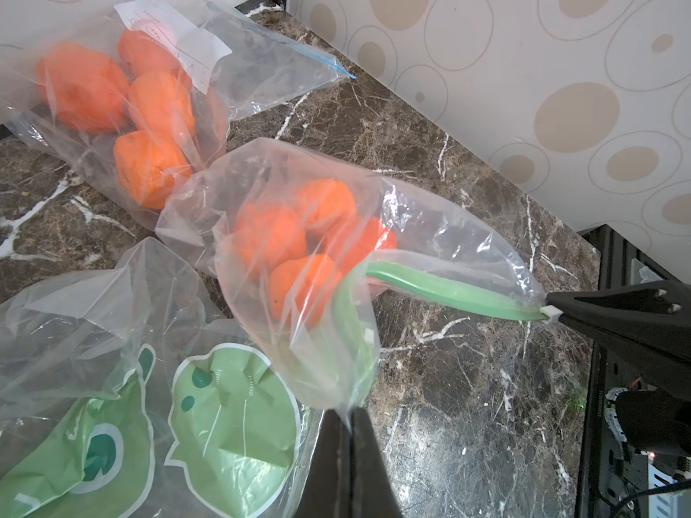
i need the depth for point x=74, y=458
Around 194 millimeters
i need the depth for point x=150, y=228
Around 293 millimeters
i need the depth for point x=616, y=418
Around 356 millimeters
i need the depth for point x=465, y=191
Around 458 millimeters
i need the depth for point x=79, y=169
Around 298 millimeters
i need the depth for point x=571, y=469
Around 336 millimeters
